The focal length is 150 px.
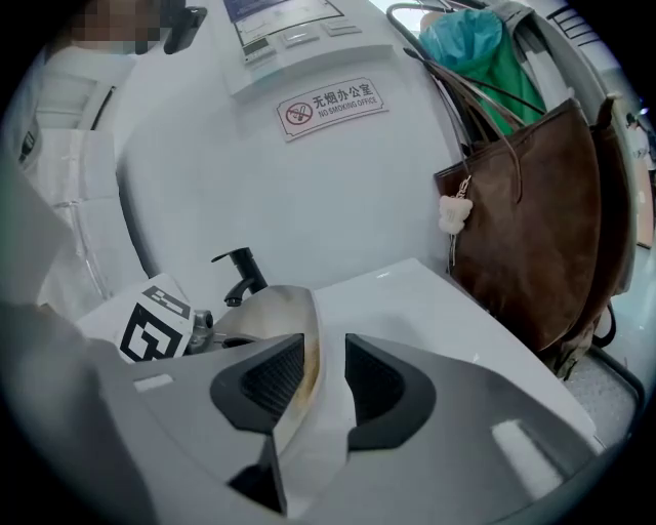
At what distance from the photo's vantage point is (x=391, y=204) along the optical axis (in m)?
0.340

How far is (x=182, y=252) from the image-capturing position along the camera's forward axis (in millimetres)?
394

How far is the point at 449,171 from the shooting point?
27.9 cm

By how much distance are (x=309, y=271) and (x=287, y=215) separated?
148mm

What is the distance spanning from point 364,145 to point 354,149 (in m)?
0.026

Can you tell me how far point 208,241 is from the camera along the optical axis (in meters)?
0.383

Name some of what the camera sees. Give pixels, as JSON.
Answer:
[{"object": "sign", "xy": [330, 106]}, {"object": "pan", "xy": [272, 313]}, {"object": "brown bag", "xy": [523, 225]}]

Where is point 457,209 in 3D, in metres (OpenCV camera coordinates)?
(0.258, -0.095, 0.249)

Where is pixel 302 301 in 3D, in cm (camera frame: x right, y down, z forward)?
(-3.7, 6.5, 22.1)

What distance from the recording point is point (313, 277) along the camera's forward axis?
0.398m

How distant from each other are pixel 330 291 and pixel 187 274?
48.2 centimetres

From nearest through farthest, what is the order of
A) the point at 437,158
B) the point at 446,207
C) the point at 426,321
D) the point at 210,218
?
1. the point at 426,321
2. the point at 446,207
3. the point at 437,158
4. the point at 210,218

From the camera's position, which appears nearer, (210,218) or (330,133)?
(330,133)

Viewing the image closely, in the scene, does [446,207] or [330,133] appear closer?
[446,207]

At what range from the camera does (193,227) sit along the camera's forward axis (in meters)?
0.372

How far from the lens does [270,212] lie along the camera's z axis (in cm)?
35.9

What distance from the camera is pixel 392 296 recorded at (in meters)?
0.275

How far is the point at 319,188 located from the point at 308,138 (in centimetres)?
12.3
